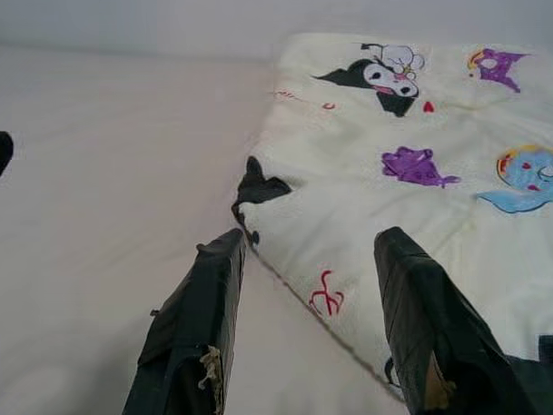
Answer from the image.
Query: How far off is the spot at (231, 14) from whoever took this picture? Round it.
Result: The camera is 34 in from the spot at (231, 14).
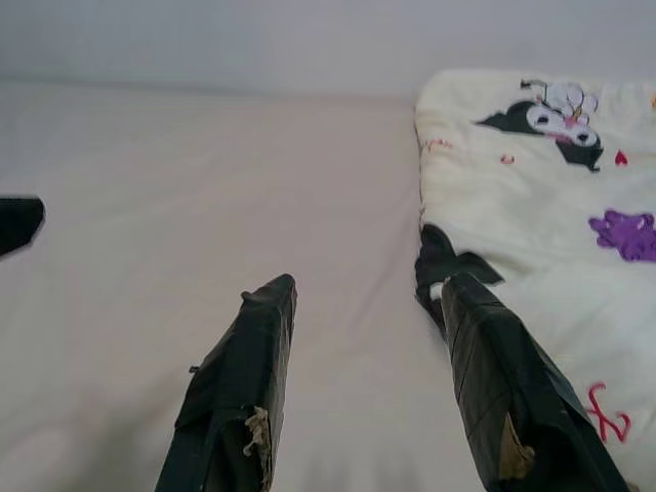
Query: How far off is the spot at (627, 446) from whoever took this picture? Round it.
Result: The camera is 12 in from the spot at (627, 446).
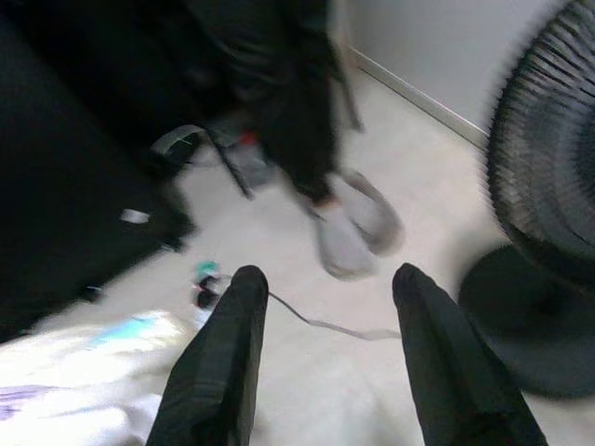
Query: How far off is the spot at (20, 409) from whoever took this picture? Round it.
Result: The camera is 13 in from the spot at (20, 409).
